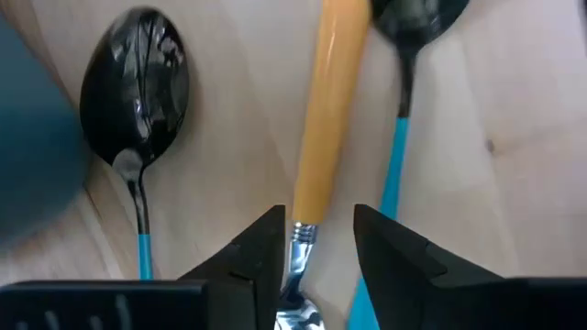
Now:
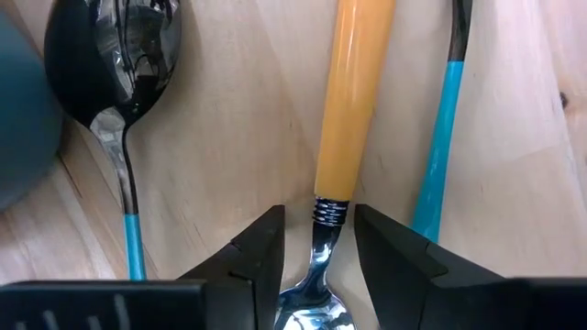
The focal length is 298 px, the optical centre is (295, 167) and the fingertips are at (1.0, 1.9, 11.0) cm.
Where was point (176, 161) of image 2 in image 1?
[182, 194]
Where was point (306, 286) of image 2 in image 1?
[287, 292]
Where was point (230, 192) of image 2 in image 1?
[225, 217]
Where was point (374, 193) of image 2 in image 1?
[340, 221]
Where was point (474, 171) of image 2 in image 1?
[419, 204]
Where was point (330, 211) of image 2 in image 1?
[305, 232]
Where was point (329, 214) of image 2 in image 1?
[304, 235]
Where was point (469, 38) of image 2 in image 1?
[414, 100]
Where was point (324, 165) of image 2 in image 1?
[300, 190]
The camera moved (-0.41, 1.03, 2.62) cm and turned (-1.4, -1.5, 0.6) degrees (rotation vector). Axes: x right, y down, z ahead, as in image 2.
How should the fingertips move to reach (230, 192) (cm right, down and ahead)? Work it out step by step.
Same point in image 1: (225, 217)
Lens distortion: small
Corrected for the turn = (225, 217) rotated by (1.4, 1.5, -0.6) degrees = (234, 210)
Disparity in y = 210 - 192 = 18 px
Pixels from centre = 210 - 167 = 43 px
Depth = (focal length * move down - pixels from centre * move ahead) / disparity = (298 * 1.03 - 43 * 2.62) / 18 = (306.94 - 112.66) / 18 = 194.28 / 18 = 10.8 cm
Right of the camera = (x - centre x) * depth / focal length = (230 - 295) * 10.8 / 298 = -2.4 cm
Down from the camera = (y - centre y) * depth / focal length = (192 - 167) * 10.8 / 298 = 0.9 cm
Offset = (right, down, depth) - fingertips = (-2.4, 0.9, 10.8) - (1.0, 1.9, 11.0) = (-3.4, -1.0, -0.2) cm
Between the fingers? maybe
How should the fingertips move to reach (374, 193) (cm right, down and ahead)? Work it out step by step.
Same point in image 1: (340, 221)
Lens distortion: small
Corrected for the turn = (340, 221) rotated by (1.4, 1.5, -0.6) degrees = (348, 213)
Disparity in x = 348 - 374 = -26 px
Pixels from centre = 348 - 295 = 53 px
Depth = (focal length * move right - pixels from centre * move ahead) / disparity = (298 * (-0.41) - 53 * 2.62) / (-26) = (-122.18 - 138.86) / (-26) = -261.04 / (-26) = 10.0 cm
Right of the camera = (x - centre x) * depth / focal length = (374 - 295) * 10.0 / 298 = 2.7 cm
Down from the camera = (y - centre y) * depth / focal length = (193 - 167) * 10.0 / 298 = 0.9 cm
Offset = (right, down, depth) - fingertips = (2.7, 0.9, 10.0) - (1.0, 1.9, 11.0) = (1.7, -1.0, -1.0) cm
Between the fingers? maybe
